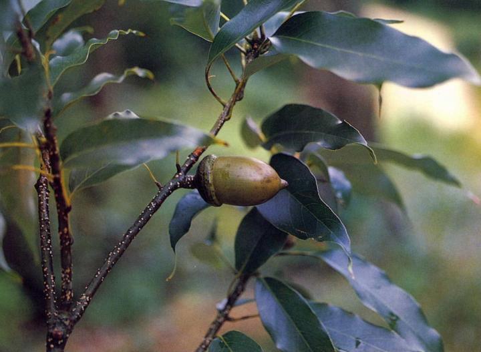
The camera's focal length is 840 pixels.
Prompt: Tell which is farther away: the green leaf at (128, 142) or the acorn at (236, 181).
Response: acorn

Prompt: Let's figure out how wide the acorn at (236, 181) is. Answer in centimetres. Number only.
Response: 1.5

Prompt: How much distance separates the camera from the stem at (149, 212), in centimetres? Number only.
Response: 26.0

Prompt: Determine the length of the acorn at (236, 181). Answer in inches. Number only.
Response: 1.2

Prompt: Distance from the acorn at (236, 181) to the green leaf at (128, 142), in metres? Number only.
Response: 0.050

